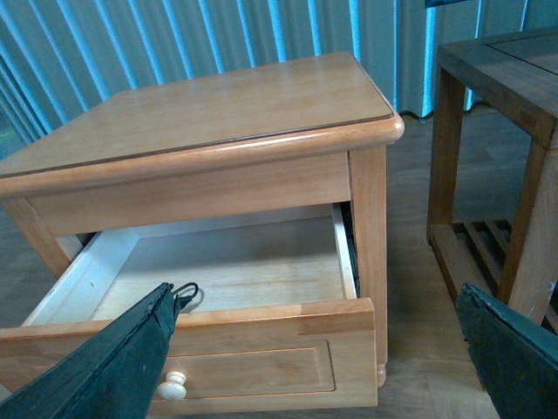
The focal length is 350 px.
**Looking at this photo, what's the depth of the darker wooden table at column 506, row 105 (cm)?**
approximately 40.9 centimetres

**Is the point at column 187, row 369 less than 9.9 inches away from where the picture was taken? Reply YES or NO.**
NO

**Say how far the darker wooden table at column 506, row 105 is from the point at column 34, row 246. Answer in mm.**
approximately 617 millimetres

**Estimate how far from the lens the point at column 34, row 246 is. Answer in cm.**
approximately 45.1 centimetres

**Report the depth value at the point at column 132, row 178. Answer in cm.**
approximately 36.8 centimetres

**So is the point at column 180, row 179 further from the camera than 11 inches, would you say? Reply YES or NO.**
YES

